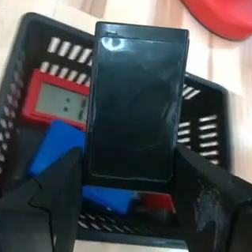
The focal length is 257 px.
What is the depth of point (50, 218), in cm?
5.8
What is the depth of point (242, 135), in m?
0.26
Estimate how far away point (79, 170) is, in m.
0.09
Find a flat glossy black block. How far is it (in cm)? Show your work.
Position in the image: (134, 103)
Opposite edges: (127, 188), (143, 25)
Size in the image = √((143 − 127)² + (188 − 25)²) = 164 px
Physical size ≈ 5.9 cm
Depth = focal length × physical size ÷ size in the image = 257 × 5.9 ÷ 164 = 9.2 cm
